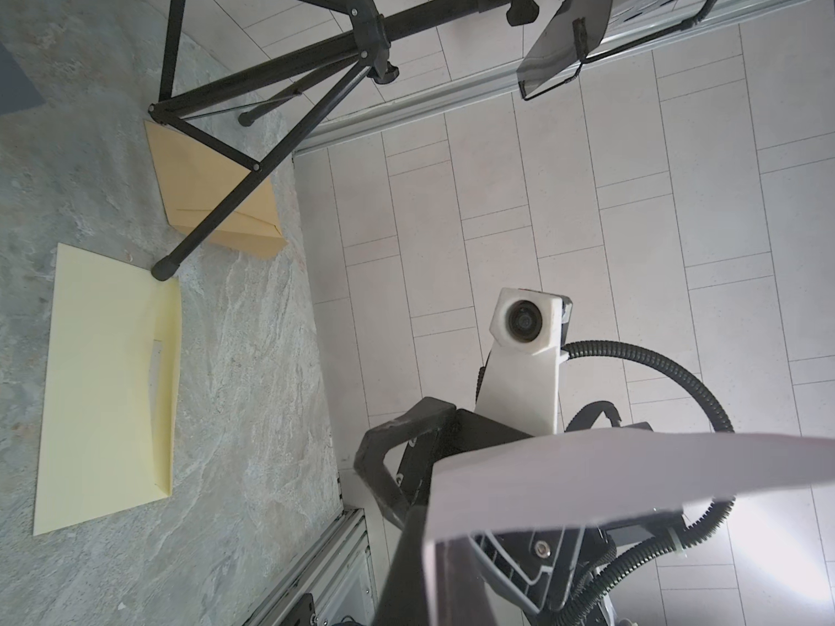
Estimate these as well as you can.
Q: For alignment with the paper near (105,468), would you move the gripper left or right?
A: left
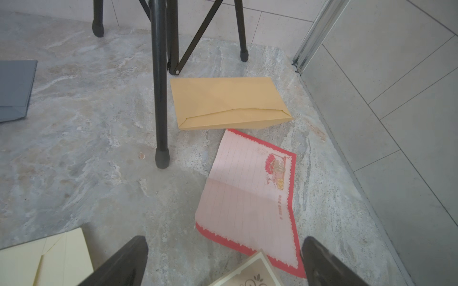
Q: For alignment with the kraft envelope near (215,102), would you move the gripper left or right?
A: left
